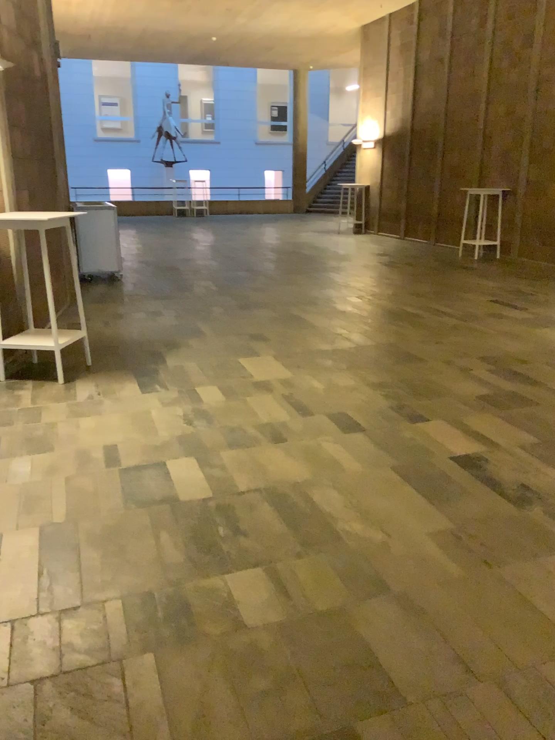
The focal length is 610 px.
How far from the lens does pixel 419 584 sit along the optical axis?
7.58ft

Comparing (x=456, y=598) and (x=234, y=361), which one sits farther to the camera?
(x=234, y=361)

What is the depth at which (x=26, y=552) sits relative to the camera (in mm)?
2477

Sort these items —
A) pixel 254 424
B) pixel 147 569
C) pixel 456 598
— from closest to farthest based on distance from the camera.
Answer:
pixel 456 598 → pixel 147 569 → pixel 254 424

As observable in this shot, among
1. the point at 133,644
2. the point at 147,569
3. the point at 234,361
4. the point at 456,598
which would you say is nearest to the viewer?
the point at 133,644

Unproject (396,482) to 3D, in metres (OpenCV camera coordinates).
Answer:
(0.60, 0.60, 3.06)

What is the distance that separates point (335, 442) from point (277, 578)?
1.26m

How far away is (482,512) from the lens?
2.80 meters

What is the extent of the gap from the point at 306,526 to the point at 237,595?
0.54m

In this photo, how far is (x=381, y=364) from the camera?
189 inches

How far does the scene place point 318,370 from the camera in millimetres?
4680

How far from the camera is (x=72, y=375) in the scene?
455 cm

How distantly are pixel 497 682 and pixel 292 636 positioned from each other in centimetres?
65

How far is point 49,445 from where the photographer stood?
3447 mm

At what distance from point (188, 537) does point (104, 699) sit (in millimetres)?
837

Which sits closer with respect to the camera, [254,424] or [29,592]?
[29,592]

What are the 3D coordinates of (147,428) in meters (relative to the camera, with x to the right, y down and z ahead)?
(-0.77, 0.40, 3.68)

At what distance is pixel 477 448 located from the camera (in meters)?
3.45

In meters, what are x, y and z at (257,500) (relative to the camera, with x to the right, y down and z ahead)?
(-0.09, 0.65, 2.89)

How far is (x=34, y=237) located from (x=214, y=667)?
12.0ft

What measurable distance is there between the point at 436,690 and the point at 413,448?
169 cm

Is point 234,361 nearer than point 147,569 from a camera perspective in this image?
No

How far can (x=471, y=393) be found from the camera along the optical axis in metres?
4.27
